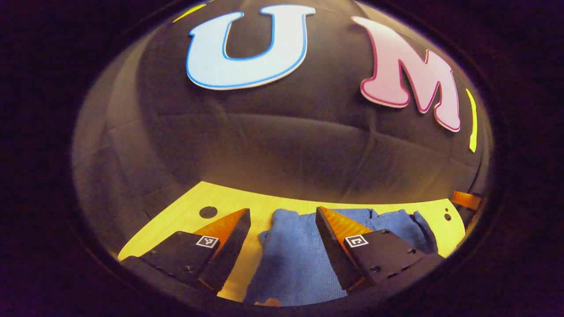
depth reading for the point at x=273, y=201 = 15.9 inches.
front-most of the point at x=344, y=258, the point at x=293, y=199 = The point at x=344, y=258.
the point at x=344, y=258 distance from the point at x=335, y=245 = 0.7 inches.
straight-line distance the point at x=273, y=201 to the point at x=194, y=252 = 14.3 inches.
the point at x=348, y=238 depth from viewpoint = 2.7 inches.
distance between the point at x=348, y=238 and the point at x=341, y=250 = 0.4 inches.
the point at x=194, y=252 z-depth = 2.0 inches.
